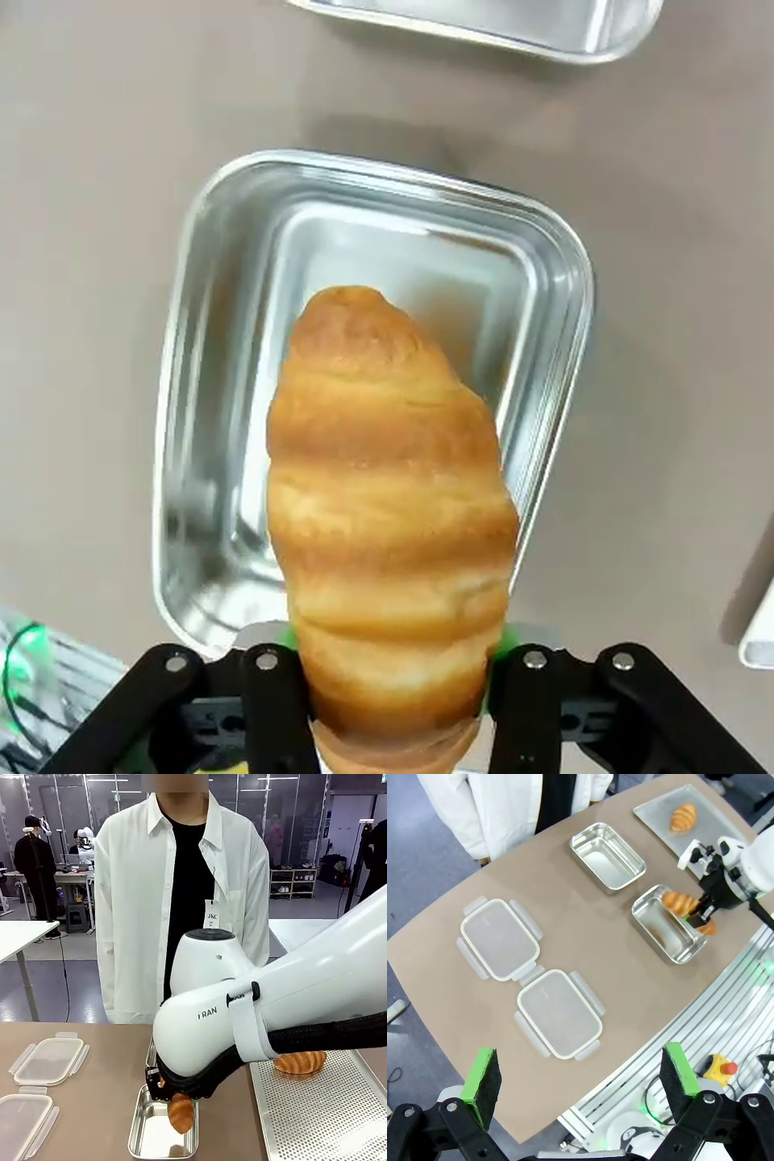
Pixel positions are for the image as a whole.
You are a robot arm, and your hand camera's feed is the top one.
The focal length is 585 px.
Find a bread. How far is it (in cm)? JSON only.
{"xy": [391, 499], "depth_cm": 9.9}
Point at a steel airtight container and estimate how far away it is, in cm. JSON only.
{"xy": [214, 322], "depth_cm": 20.0}
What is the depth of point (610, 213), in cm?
20.4
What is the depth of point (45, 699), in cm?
47.9
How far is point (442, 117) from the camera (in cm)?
20.1
